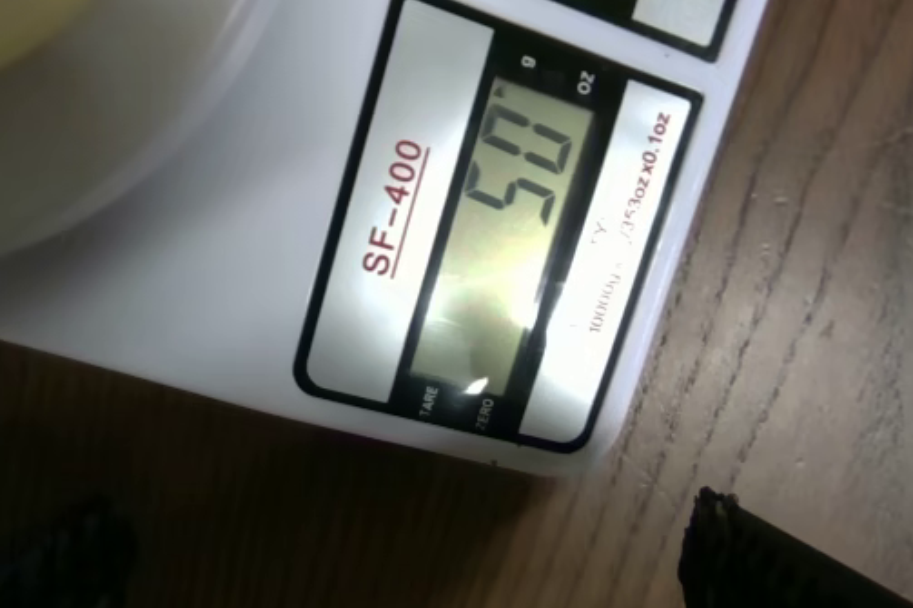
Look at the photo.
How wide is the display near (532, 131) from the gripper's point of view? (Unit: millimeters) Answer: The width across the display near (532, 131) works out to 18 mm.
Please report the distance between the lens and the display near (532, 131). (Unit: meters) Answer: The display near (532, 131) has a depth from the camera of 0.100 m.
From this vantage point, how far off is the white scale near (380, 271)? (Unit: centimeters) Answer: From the lens, the white scale near (380, 271) is about 9.9 cm away.
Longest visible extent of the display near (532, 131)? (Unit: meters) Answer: The overall length of the display near (532, 131) works out to 0.052 m.
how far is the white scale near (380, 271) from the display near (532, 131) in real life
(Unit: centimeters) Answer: From the display near (532, 131) to the white scale near (380, 271) it is 3.5 cm.
